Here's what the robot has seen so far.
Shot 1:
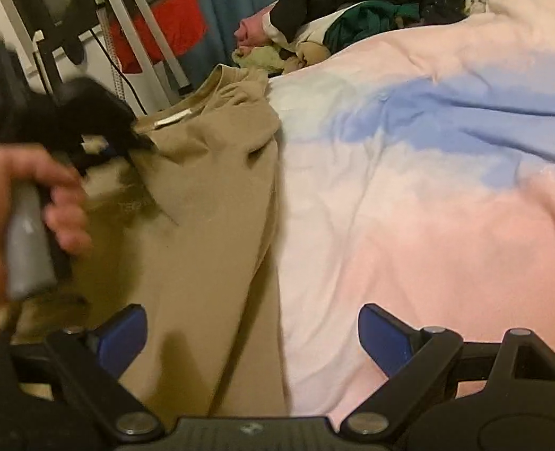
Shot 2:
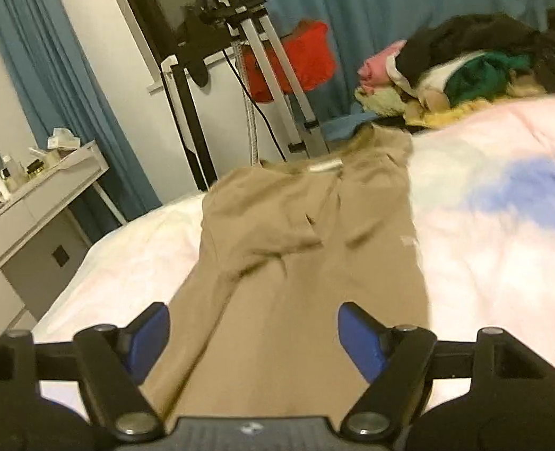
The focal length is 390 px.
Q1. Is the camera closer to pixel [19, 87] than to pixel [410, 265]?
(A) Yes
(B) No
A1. B

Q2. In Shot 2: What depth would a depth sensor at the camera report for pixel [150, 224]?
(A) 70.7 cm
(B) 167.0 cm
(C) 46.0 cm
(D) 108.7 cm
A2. A

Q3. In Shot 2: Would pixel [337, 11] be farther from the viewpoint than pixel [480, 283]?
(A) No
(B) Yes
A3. B

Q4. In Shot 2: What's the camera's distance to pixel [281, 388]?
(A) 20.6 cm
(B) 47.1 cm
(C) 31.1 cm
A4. C

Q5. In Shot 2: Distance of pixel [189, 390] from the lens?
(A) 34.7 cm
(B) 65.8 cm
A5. A

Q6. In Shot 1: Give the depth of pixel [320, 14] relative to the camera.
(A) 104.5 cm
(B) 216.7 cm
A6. A

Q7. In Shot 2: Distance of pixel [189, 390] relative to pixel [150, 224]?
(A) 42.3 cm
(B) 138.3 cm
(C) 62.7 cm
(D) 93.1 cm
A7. A

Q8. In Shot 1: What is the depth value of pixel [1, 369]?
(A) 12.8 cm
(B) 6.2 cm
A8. B

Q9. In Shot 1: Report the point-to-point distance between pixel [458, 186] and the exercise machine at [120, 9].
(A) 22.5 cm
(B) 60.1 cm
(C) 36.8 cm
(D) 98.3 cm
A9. D

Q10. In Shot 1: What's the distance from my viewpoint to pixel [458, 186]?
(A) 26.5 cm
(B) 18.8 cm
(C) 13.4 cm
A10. A

